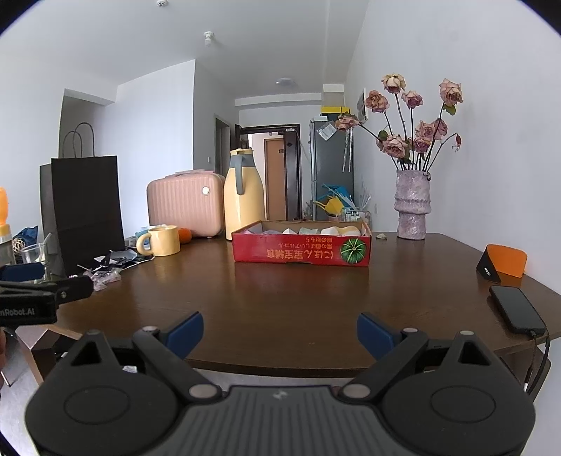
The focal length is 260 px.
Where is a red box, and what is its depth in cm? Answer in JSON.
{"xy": [258, 247], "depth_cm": 61.7}
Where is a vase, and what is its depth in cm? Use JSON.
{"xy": [412, 205], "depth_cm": 80.1}
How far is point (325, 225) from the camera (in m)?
0.792
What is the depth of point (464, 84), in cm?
59.5
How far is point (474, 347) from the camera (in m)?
0.072
